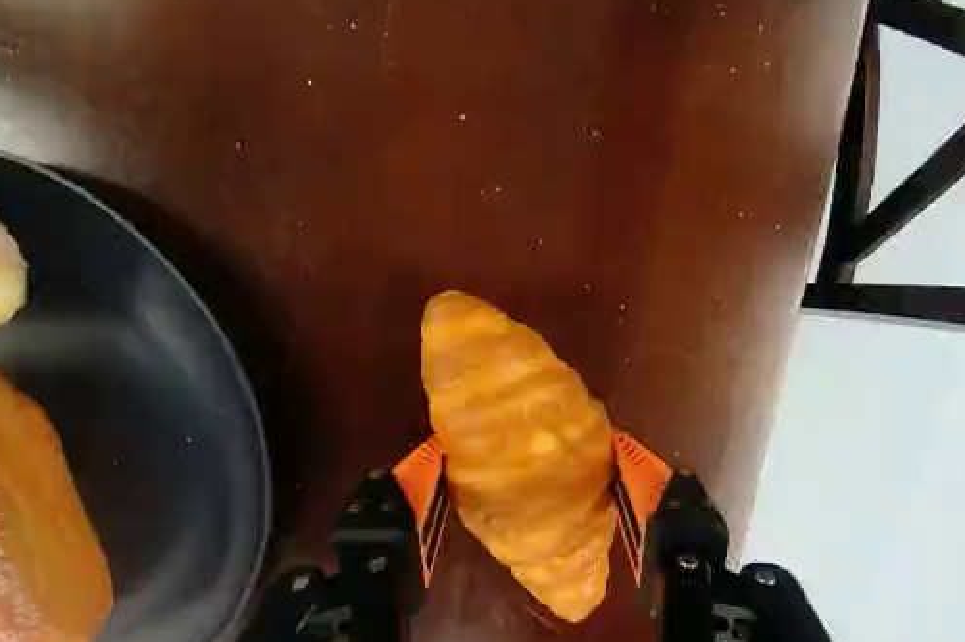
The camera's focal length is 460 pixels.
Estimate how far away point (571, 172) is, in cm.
19.4
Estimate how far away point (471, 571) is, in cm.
22.3
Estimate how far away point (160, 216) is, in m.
0.187
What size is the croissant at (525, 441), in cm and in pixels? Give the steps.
Physical size ≈ 13.5 cm
Opposite edges: (485, 303), (578, 620)
Apparent size = sqrt((578 - 485)^2 + (620 - 303)^2) = 330 px
